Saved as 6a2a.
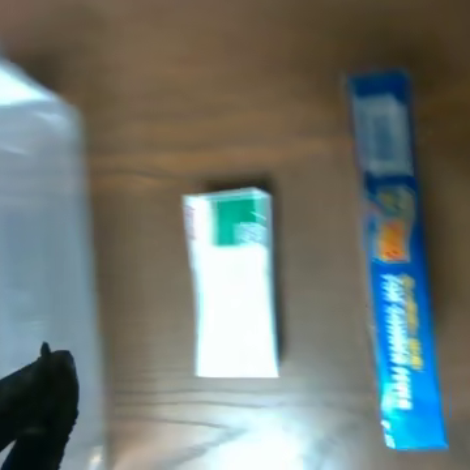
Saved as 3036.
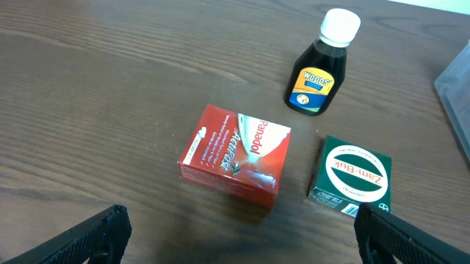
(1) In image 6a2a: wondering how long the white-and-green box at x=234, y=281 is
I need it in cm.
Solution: 12.2
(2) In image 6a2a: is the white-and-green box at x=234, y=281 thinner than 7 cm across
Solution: Yes
